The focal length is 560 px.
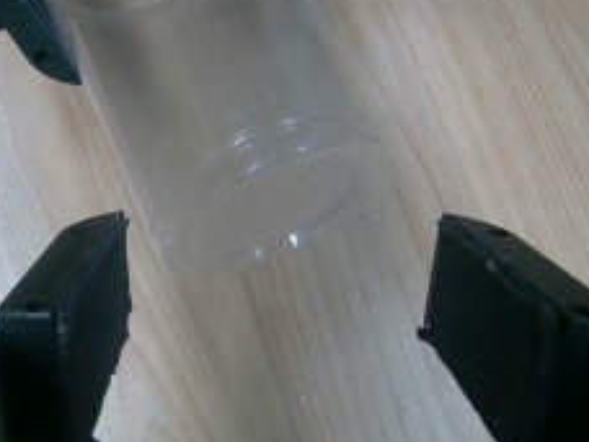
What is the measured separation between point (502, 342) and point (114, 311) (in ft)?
0.192

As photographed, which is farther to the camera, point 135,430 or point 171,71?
point 135,430

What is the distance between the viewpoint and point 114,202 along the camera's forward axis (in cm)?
19.0

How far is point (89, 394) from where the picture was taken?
0.246 feet

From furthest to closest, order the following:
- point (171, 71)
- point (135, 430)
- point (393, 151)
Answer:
point (393, 151), point (135, 430), point (171, 71)

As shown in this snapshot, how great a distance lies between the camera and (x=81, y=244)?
8.4cm

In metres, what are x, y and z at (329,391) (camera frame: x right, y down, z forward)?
(0.012, 0.061, 0.201)

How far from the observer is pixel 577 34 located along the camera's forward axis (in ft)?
0.803

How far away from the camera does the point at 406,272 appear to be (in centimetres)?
21.4

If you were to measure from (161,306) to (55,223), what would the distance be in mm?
46

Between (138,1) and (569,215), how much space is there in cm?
18.5

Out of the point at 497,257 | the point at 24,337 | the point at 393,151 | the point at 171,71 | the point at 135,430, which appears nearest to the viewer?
the point at 24,337

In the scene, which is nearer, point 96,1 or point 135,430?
point 96,1

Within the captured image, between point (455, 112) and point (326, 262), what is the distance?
0.079 metres

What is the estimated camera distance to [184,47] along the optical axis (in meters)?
0.123

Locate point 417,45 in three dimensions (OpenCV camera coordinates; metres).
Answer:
(0.047, -0.068, 0.226)

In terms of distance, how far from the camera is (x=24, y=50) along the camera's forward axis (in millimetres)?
120

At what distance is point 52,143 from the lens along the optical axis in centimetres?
18.7

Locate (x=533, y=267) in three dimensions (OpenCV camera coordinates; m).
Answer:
(0.034, 0.007, 0.085)

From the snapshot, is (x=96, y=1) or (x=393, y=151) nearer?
(x=96, y=1)

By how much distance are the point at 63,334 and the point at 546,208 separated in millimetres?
208

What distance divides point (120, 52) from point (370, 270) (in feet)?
0.402

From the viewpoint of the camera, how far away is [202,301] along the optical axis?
0.636ft
